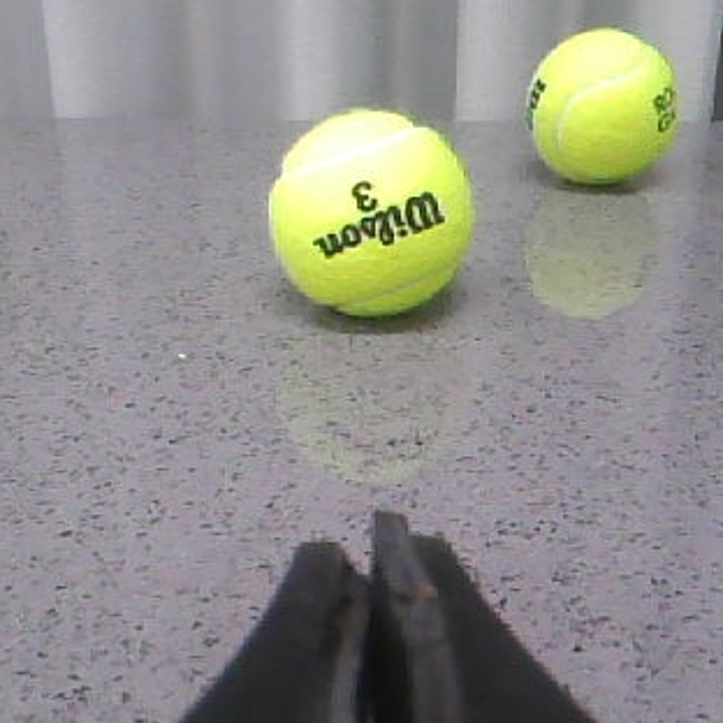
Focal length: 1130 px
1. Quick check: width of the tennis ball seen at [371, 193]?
roughly 66mm
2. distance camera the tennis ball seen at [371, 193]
roughly 358mm
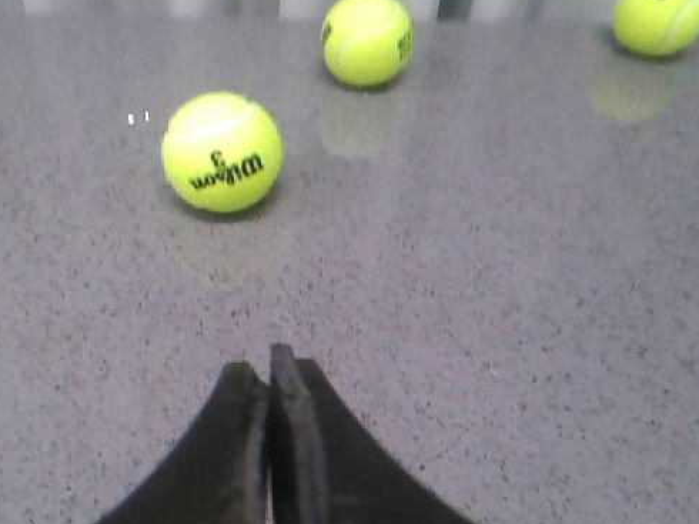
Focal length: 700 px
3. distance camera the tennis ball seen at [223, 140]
roughly 377mm
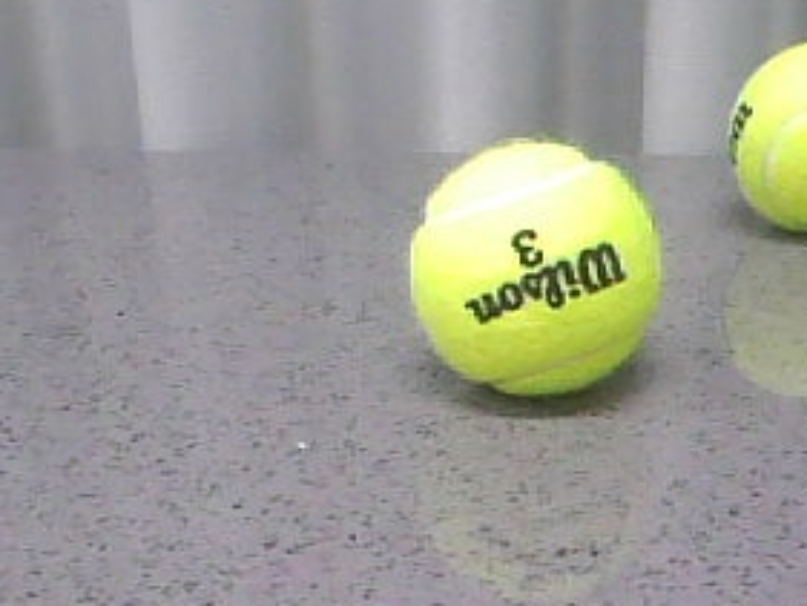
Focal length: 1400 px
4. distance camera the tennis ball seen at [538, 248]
roughly 359mm
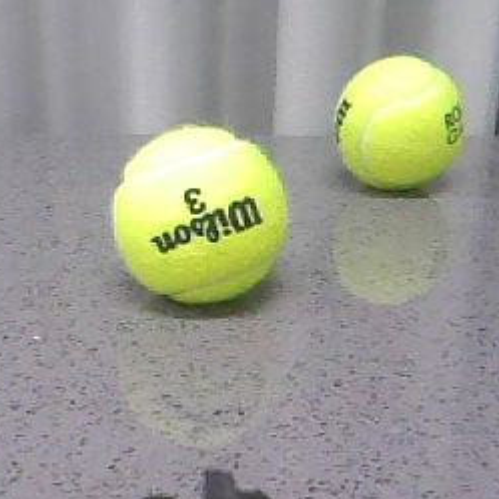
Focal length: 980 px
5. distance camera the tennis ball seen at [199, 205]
roughly 360mm
